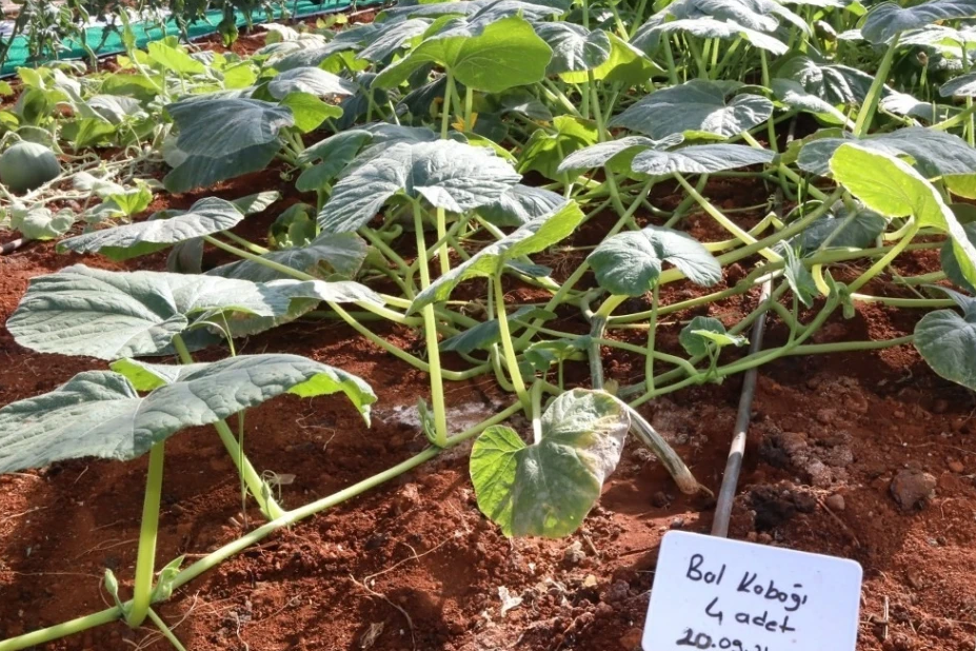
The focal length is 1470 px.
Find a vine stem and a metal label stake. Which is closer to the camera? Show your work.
Vine stem: pixel (431, 336), depth ≈ 121.2 cm
Metal label stake: pixel (754, 620), depth ≈ 82.7 cm
Comparison: 82.7 < 121.2
Answer: metal label stake
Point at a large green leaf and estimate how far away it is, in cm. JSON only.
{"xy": [143, 419], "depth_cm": 86.6}
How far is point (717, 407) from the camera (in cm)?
131.6
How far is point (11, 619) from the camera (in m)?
1.05
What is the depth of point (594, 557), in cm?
110.0
